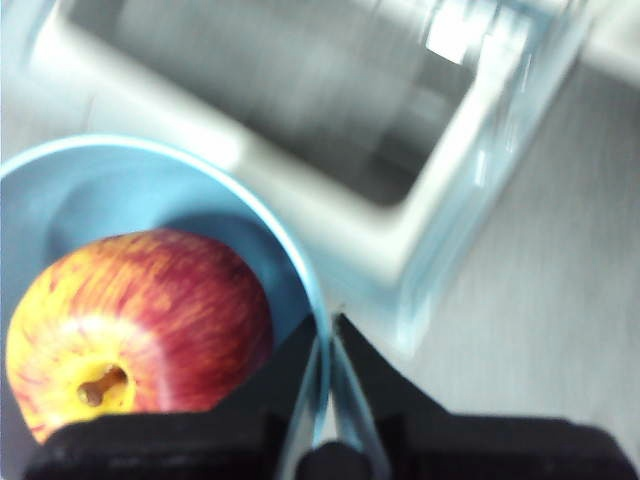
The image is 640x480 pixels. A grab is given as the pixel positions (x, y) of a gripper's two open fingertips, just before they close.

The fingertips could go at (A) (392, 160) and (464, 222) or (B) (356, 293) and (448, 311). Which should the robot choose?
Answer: A

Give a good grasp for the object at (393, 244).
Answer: [[412, 156], [469, 186]]

